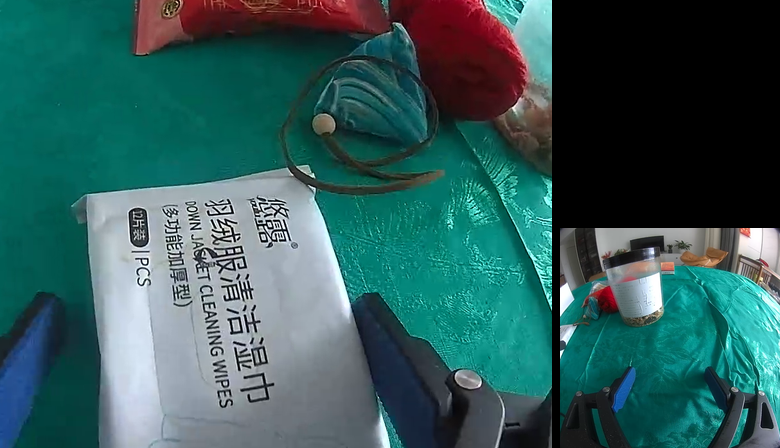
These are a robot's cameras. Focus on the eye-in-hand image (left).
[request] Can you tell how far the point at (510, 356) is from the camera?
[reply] 13.1 centimeters
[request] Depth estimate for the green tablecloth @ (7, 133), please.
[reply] 14.3 centimeters
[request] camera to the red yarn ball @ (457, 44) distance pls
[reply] 15.5 centimeters
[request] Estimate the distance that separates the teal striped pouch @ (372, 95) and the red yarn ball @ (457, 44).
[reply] 5.2 centimeters
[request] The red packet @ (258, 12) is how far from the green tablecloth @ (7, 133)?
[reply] 13.3 centimeters
